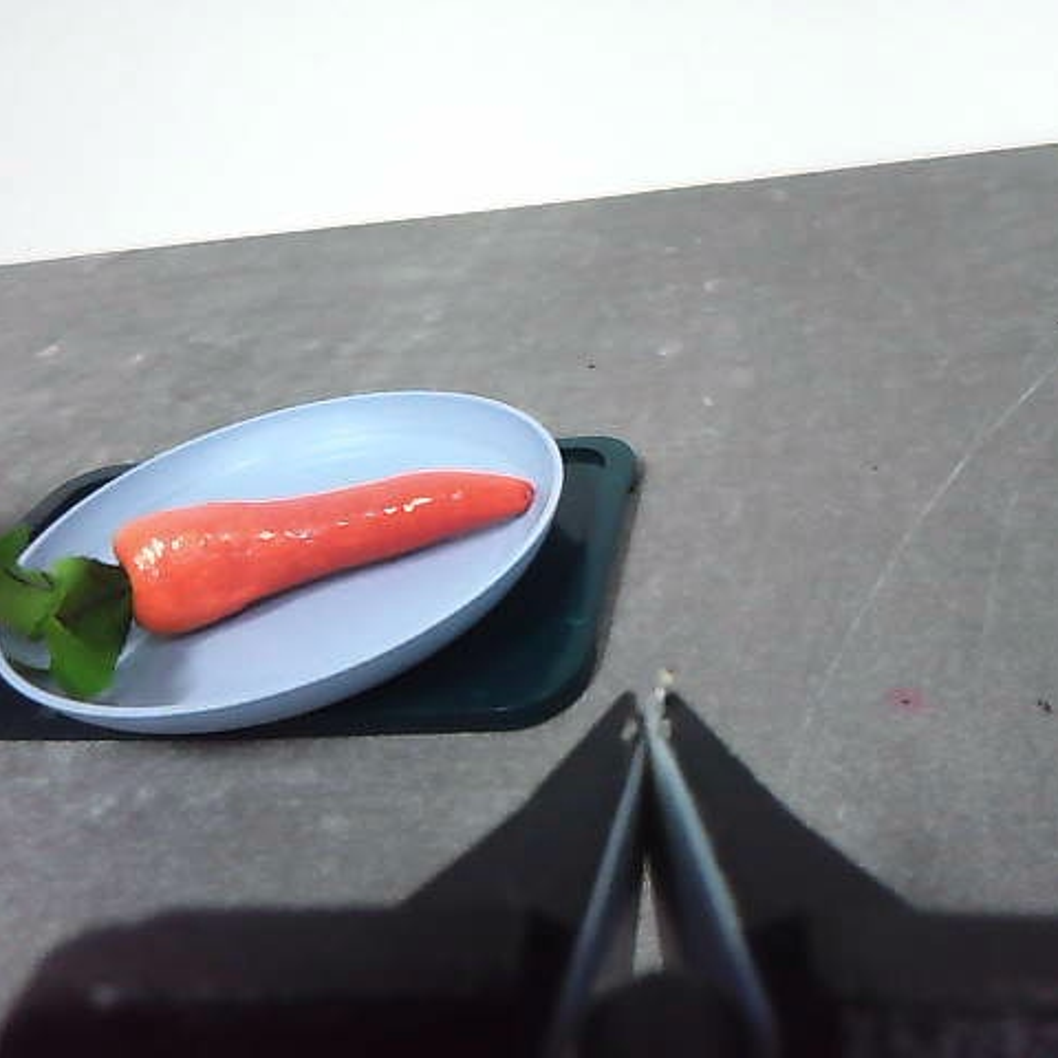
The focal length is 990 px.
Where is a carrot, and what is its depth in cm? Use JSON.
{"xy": [206, 560], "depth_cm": 32.6}
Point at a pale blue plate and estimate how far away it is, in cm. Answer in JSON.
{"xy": [333, 638], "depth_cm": 33.1}
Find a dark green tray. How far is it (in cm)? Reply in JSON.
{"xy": [521, 666], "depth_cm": 31.1}
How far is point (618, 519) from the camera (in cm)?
37.2
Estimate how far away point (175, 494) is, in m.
0.405
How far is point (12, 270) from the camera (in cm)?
79.9
